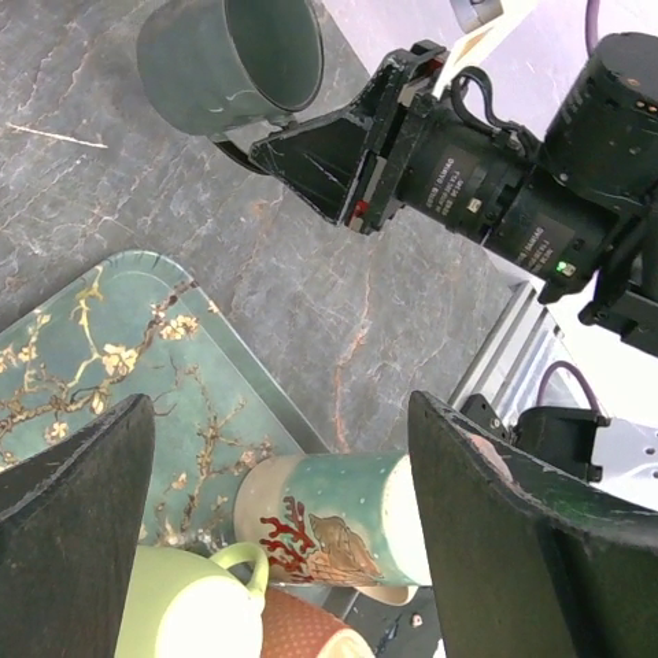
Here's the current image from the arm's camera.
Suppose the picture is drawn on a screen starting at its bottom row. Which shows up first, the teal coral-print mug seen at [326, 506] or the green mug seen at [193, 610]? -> the green mug
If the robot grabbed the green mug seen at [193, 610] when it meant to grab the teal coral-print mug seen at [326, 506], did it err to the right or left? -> left
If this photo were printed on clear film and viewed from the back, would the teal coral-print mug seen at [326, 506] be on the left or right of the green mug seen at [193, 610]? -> left
